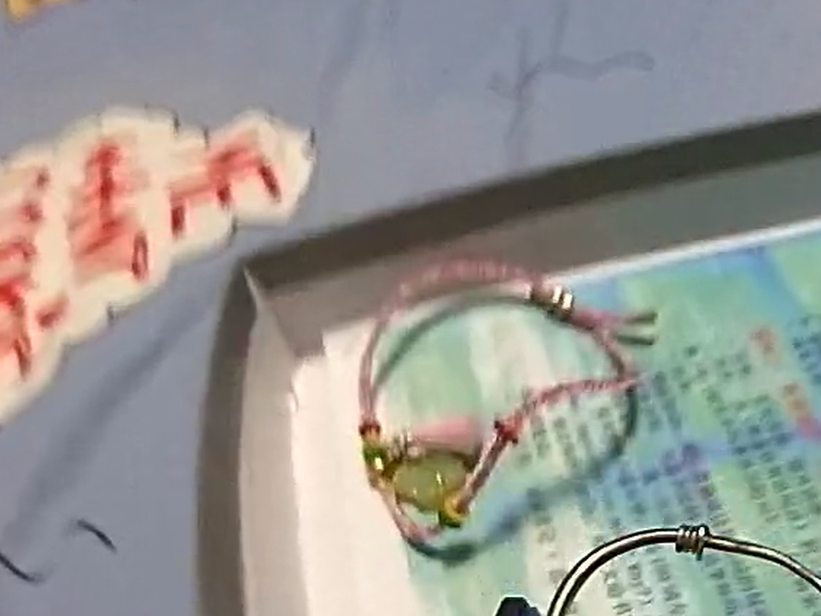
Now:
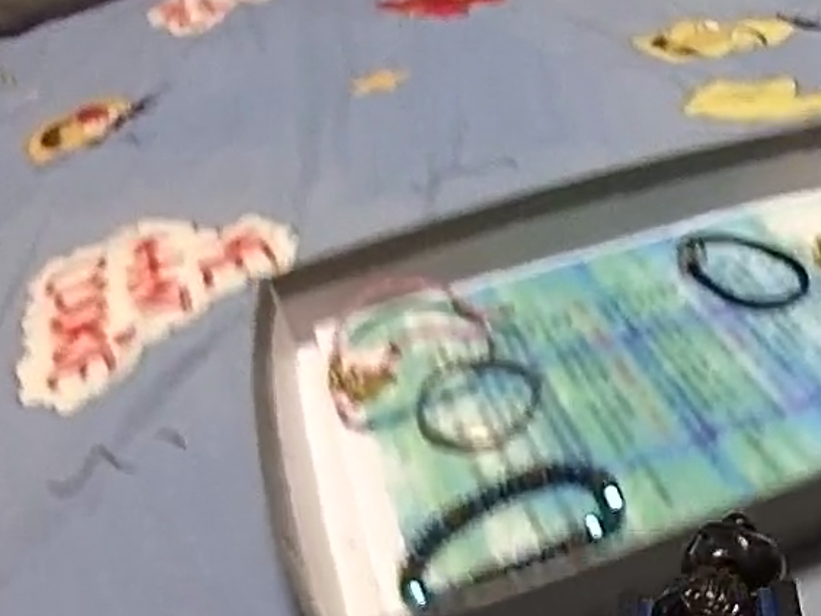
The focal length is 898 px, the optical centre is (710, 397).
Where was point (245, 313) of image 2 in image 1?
[213, 299]
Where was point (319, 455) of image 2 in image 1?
[319, 599]
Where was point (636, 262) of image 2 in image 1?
out of view
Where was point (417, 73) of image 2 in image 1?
out of view
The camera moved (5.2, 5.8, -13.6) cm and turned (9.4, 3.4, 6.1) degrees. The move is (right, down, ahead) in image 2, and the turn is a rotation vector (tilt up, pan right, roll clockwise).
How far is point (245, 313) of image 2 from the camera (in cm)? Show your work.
Match in image 1: (213, 299)
Lens distortion: too large to triangulate
Depth by eye ≈ 35.1 cm
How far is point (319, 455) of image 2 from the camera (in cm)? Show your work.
Match in image 1: (319, 599)
Lens distortion: too large to triangulate
Depth by eye ≈ 28.8 cm
